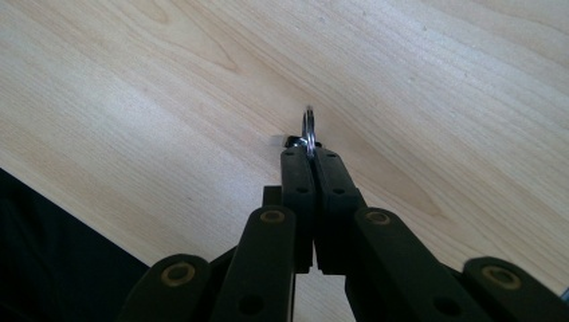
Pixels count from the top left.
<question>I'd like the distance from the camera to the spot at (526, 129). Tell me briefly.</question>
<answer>The spot at (526, 129) lies at roughly 15.8 centimetres from the camera.</answer>
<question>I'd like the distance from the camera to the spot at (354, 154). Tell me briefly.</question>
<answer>The spot at (354, 154) lies at roughly 16.6 centimetres from the camera.</answer>
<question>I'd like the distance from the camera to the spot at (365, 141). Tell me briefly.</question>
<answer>The spot at (365, 141) lies at roughly 16.5 centimetres from the camera.</answer>
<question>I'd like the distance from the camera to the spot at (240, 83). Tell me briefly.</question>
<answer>The spot at (240, 83) lies at roughly 16.6 centimetres from the camera.</answer>
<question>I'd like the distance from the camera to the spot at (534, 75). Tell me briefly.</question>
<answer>The spot at (534, 75) lies at roughly 15.4 centimetres from the camera.</answer>
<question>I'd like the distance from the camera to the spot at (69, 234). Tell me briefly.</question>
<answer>The spot at (69, 234) lies at roughly 23.2 centimetres from the camera.</answer>
